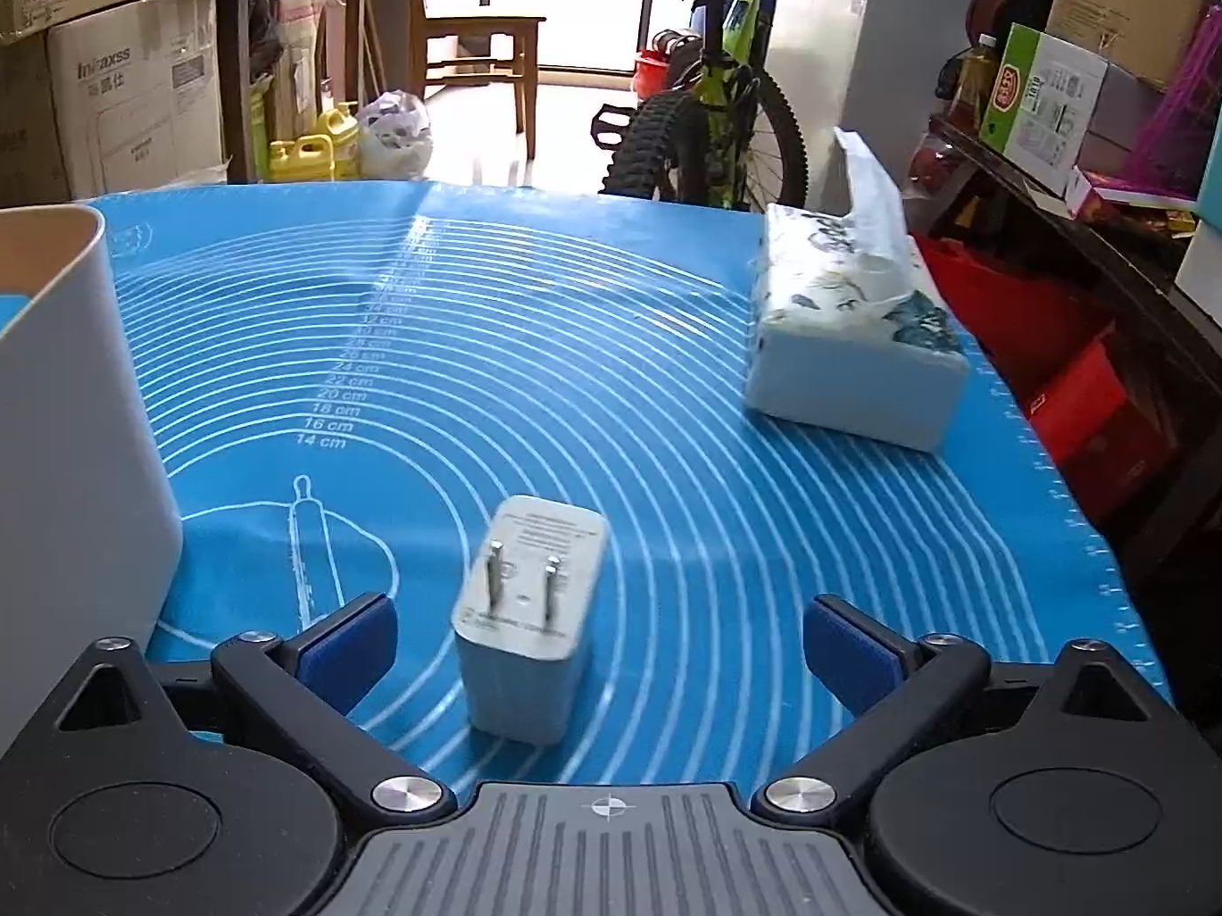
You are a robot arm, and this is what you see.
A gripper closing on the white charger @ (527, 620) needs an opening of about 1.2 inches.
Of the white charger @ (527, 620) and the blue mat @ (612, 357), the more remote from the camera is the blue mat.
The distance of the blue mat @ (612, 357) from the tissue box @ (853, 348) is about 4.3 inches.
